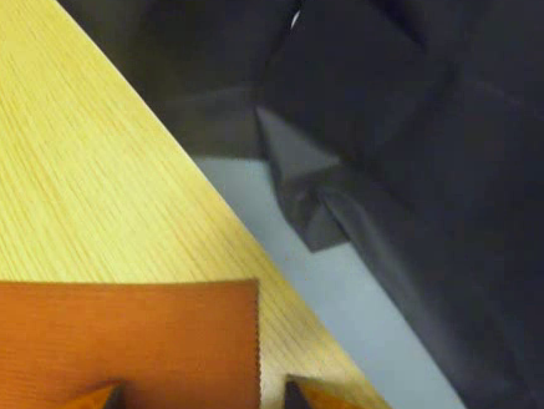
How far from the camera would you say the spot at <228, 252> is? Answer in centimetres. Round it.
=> 15 centimetres
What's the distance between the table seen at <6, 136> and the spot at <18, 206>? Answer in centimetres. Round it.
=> 5 centimetres
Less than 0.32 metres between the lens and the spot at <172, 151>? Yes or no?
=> yes
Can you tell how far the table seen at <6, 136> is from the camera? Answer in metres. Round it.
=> 0.17 metres
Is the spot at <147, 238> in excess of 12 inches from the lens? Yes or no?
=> no
